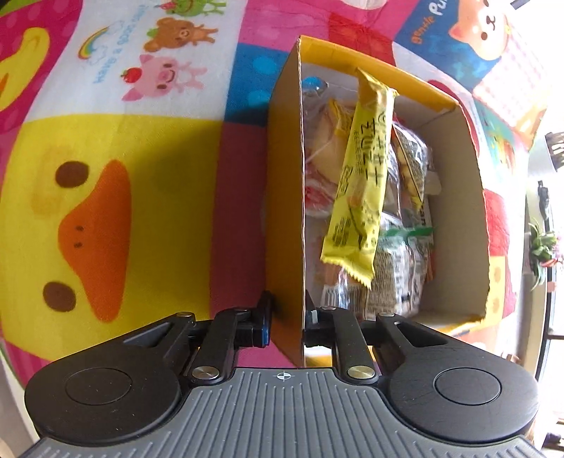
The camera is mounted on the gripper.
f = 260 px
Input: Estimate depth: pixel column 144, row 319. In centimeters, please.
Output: Roughly 15.0 centimeters.
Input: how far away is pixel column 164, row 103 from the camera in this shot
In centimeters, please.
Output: Roughly 17.4 centimeters.
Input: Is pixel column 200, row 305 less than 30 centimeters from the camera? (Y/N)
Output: Y.
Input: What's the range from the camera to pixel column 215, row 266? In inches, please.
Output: Roughly 6.8 inches.
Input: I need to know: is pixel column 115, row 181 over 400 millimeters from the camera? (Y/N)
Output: N.
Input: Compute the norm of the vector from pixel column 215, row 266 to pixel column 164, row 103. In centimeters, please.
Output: Roughly 13.4 centimeters.
